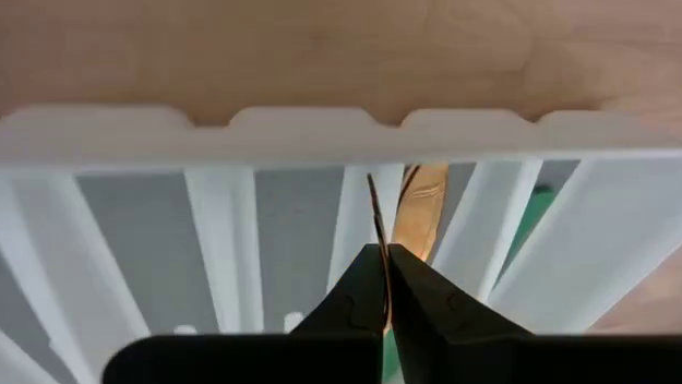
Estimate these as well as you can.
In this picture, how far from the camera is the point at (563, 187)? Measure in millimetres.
around 175 millimetres
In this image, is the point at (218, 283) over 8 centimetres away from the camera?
yes
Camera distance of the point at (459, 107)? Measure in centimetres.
around 13.8 centimetres
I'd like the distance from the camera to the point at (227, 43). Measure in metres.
around 0.105 metres
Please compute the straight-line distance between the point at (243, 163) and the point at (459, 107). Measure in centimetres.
around 9.3 centimetres
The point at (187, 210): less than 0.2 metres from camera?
yes
